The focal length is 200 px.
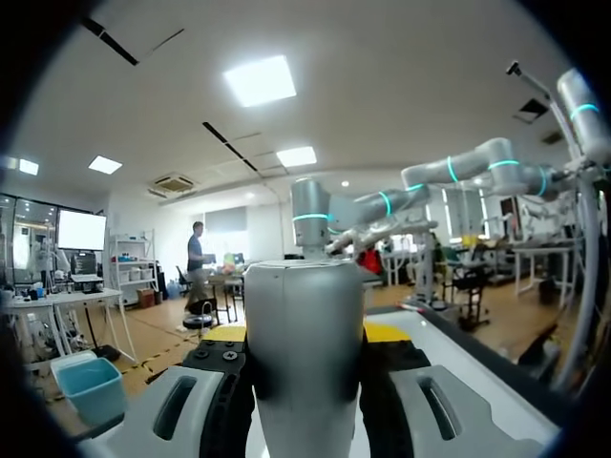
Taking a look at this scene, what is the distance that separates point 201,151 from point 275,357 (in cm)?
328.4

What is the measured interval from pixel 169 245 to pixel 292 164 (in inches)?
151.51

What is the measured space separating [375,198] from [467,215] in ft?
15.115

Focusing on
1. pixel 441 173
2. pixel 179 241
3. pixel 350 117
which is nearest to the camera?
pixel 441 173

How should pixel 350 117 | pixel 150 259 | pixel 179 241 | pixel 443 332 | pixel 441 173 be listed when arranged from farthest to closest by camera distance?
pixel 179 241 > pixel 150 259 > pixel 350 117 > pixel 441 173 > pixel 443 332

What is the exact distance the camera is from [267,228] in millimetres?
5058

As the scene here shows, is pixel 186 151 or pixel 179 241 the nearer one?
pixel 186 151

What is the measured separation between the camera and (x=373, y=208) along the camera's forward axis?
2.159 feet

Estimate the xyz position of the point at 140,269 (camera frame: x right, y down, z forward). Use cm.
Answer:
(-371.6, 73.7, 324.3)

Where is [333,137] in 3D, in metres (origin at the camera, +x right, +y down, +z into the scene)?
(0.354, -1.483, 2.790)

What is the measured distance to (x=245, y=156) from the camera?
9.993 feet

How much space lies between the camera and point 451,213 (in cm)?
404.9

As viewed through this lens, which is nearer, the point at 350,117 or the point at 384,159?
the point at 350,117

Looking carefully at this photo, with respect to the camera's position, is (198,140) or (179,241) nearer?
(198,140)

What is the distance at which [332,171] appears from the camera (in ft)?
12.925

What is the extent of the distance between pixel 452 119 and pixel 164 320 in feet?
17.687

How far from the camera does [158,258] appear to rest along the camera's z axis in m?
4.042

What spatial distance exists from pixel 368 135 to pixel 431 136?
3.685 ft

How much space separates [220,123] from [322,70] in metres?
1.383

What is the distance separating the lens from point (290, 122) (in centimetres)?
232.1

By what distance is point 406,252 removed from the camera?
440.6cm

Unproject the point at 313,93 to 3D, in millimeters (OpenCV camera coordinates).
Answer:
(37, -1540, 1801)

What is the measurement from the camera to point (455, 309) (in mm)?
1602
